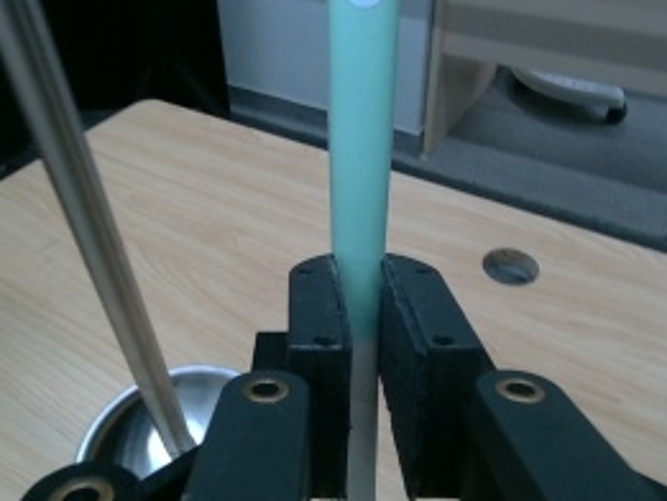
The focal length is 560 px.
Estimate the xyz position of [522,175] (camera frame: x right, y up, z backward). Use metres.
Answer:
(0.554, 0.221, -1.661)

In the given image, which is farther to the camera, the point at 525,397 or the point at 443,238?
the point at 443,238

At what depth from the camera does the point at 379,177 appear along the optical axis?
0.092m

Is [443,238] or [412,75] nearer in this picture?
[443,238]

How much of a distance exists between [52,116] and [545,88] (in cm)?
191.4

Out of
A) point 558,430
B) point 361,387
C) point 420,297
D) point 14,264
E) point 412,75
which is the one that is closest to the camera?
point 558,430

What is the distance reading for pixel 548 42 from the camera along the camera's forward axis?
1.400 meters

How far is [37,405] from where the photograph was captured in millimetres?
406

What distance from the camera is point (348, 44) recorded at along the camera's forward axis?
3.24 inches

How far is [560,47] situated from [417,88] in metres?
0.389

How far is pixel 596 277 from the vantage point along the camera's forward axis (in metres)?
0.493

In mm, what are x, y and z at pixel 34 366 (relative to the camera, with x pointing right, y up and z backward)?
(-240, -94, -433)

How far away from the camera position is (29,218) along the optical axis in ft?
1.904

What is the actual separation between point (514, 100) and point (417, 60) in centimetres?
59.5

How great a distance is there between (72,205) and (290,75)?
5.533 ft

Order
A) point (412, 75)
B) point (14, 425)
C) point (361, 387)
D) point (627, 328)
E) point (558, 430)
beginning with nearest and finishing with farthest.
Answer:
point (558, 430), point (361, 387), point (14, 425), point (627, 328), point (412, 75)

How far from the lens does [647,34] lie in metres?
1.283

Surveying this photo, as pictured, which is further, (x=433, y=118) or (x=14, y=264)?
(x=433, y=118)

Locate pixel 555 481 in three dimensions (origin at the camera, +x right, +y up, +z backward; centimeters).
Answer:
(2.2, -2.3, -5.4)

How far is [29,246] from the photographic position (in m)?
0.545

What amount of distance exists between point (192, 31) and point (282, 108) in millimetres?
391

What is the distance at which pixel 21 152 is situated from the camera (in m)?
1.589

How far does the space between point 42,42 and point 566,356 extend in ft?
1.307
